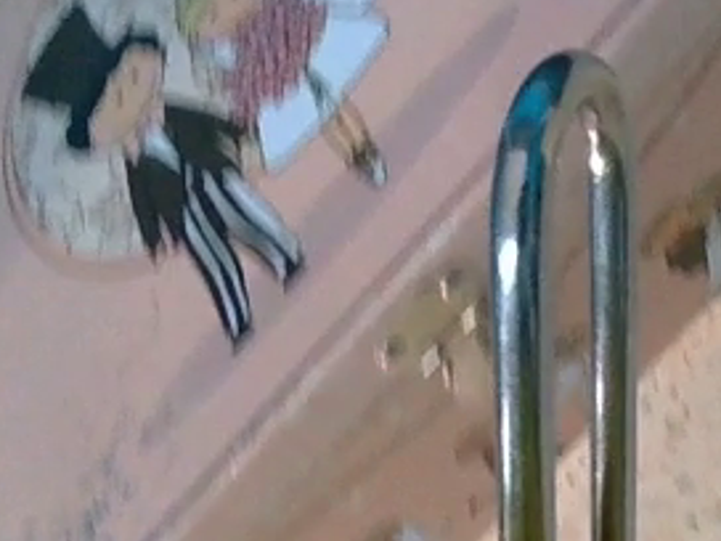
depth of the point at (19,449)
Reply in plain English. The camera is separated from the point at (19,449) by 0.223 m.
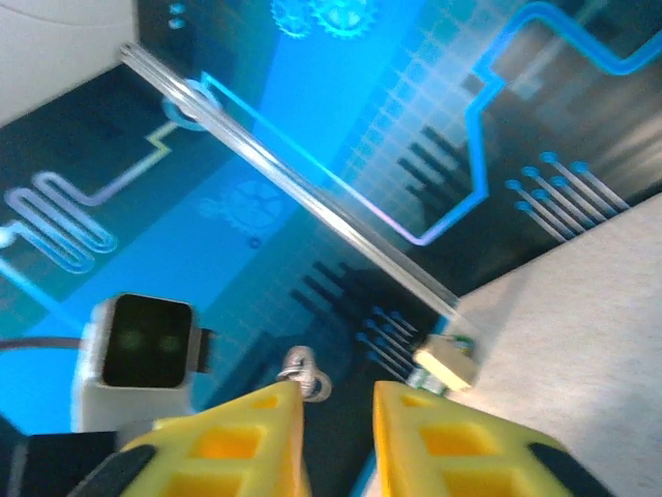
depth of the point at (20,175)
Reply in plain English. The camera is separated from the point at (20,175) by 0.740 m.
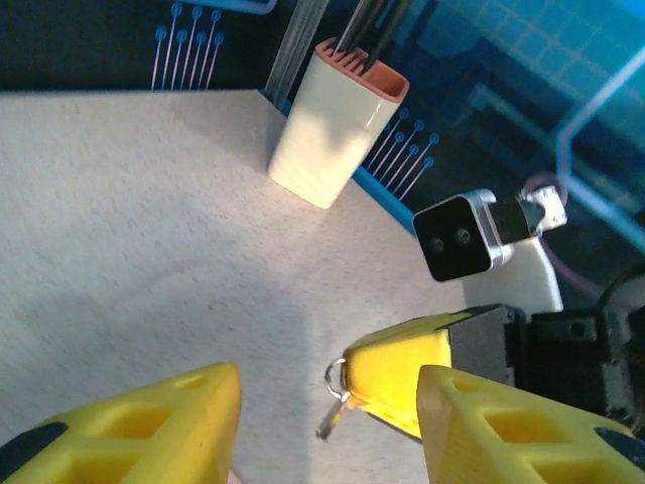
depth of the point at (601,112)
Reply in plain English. The camera is separated from the point at (601,112) by 0.532 m.
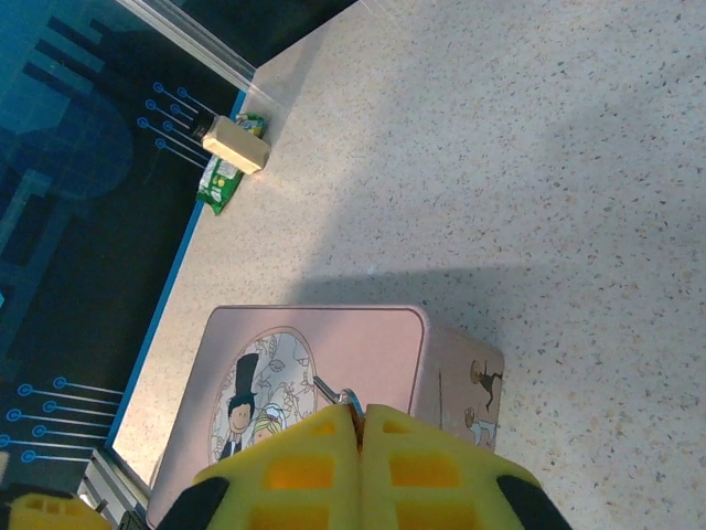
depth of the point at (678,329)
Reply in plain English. The camera is separated from the point at (678,329) by 0.212 m.
